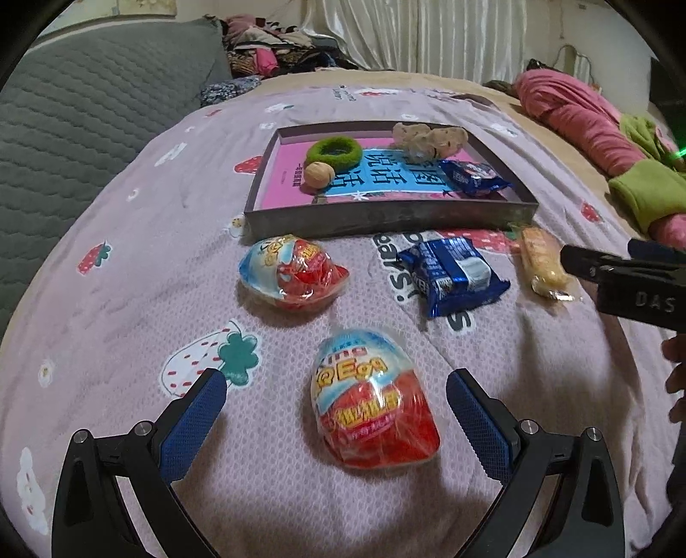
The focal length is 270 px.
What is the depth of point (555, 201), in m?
0.25
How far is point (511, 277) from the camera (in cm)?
18.7
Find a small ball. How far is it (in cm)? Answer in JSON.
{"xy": [317, 175], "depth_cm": 26.0}
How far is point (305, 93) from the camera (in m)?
0.59
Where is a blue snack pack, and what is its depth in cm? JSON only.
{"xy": [449, 270], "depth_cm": 16.5}
